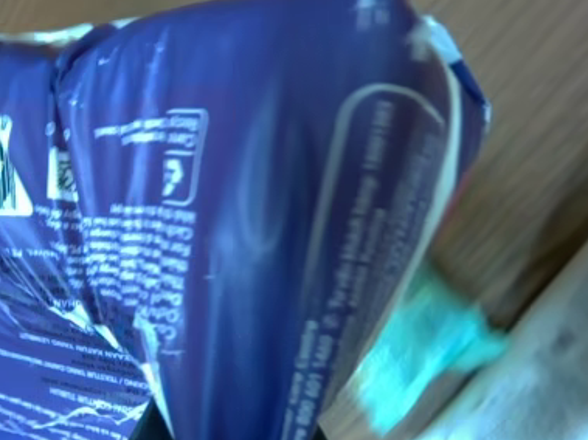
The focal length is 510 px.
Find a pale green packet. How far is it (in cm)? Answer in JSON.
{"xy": [438, 340], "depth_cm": 23.0}
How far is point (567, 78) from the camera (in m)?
0.225
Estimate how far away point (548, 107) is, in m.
0.228
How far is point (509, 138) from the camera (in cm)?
23.5
